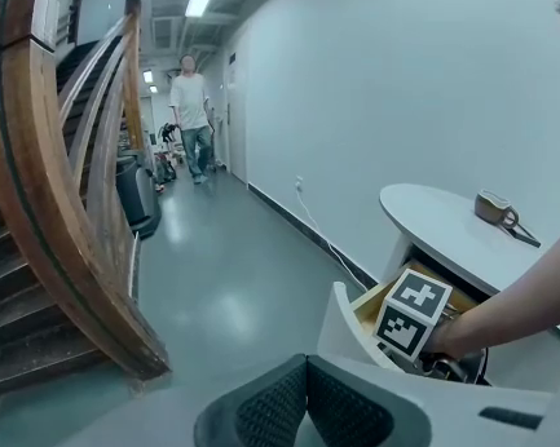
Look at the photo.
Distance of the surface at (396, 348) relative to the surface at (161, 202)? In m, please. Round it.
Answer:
Somewhere around 2.7 m.
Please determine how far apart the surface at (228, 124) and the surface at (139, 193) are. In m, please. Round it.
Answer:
About 2.0 m.
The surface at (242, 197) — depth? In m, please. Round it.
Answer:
I'd say 2.5 m.
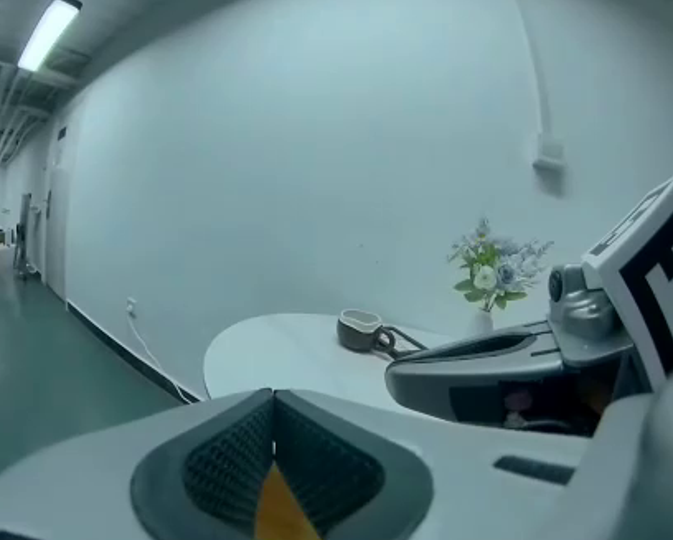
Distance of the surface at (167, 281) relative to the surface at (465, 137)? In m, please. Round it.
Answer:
Somewhere around 1.3 m.
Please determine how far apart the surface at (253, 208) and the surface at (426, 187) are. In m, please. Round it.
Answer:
About 0.6 m.
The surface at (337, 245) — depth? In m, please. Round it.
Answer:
I'd say 0.8 m.
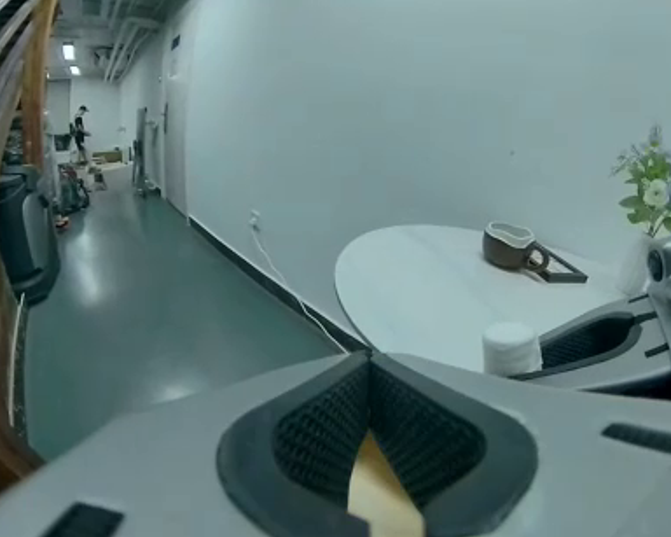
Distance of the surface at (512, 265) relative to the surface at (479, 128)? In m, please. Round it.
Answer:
Somewhere around 0.4 m.
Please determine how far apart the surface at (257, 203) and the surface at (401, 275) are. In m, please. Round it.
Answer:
About 1.2 m.
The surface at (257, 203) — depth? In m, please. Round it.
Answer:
I'd say 1.4 m.
